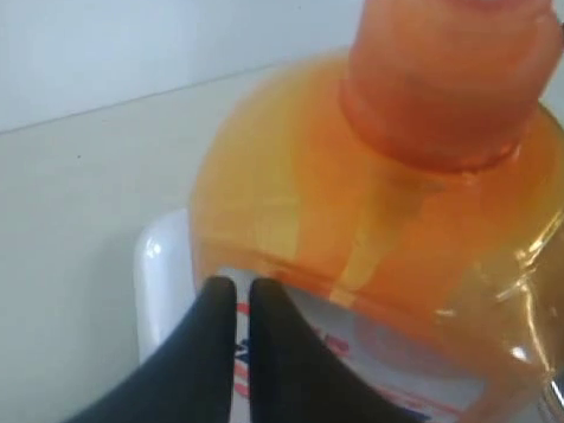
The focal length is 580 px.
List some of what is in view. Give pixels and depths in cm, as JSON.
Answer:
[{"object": "tray", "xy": [159, 283], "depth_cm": 34.1}]

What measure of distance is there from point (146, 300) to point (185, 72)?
173 millimetres

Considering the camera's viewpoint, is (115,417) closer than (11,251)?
Yes

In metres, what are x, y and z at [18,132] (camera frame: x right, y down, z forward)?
(-0.184, -0.055, 0.398)

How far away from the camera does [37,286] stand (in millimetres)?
339

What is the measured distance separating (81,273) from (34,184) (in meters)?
0.08

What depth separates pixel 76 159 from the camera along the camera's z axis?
39.7cm

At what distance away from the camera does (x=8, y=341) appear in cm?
31.9

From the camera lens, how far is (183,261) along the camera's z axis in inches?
13.81

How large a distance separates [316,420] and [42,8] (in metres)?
0.33

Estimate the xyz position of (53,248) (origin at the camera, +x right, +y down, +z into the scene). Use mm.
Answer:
(-141, 23, 355)

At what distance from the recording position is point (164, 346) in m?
0.09

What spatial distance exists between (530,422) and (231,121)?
0.816ft

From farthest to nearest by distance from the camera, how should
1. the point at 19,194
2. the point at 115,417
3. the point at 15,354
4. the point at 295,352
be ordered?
the point at 19,194 → the point at 15,354 → the point at 295,352 → the point at 115,417

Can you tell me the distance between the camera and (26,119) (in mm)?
390

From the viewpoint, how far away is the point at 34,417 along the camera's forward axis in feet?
0.97

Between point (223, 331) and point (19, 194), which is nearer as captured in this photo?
point (223, 331)

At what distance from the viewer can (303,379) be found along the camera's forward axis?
7.7cm
